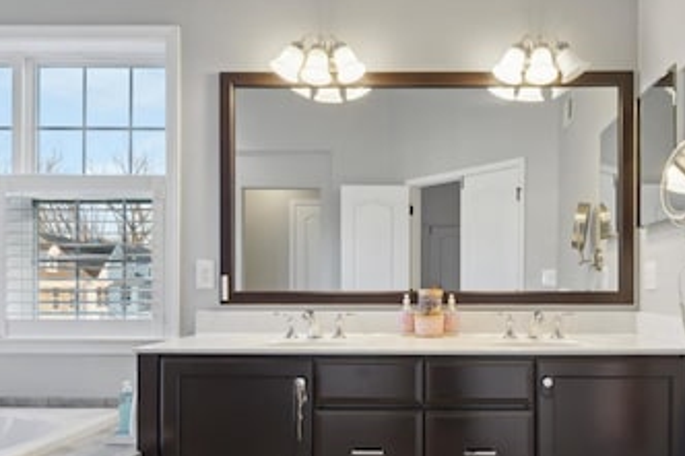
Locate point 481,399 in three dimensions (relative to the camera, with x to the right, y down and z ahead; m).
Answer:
(0.46, 0.57, 2.11)

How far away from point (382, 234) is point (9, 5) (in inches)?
71.6

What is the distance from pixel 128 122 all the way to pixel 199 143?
365mm

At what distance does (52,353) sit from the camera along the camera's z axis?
2916 millimetres

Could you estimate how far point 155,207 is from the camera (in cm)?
294

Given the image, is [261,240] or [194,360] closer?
[194,360]

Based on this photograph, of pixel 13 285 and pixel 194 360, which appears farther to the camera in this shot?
pixel 13 285

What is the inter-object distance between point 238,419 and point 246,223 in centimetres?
91

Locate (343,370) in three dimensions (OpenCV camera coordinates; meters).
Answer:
(0.01, 0.47, 2.18)

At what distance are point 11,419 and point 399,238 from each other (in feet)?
5.44

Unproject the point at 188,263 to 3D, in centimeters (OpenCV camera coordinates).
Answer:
(-63, 16, 287)

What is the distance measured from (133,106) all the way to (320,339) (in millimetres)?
1350

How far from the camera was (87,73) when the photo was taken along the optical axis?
3.10m

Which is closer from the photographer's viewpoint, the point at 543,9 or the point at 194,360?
the point at 194,360

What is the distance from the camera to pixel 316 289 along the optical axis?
9.09 feet

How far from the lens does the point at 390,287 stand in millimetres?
2735

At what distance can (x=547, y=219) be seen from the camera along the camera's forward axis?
8.68 ft

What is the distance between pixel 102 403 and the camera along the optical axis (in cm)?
286

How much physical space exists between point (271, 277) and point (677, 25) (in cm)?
180

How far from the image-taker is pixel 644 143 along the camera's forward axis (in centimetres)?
248

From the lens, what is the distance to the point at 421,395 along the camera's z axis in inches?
84.1
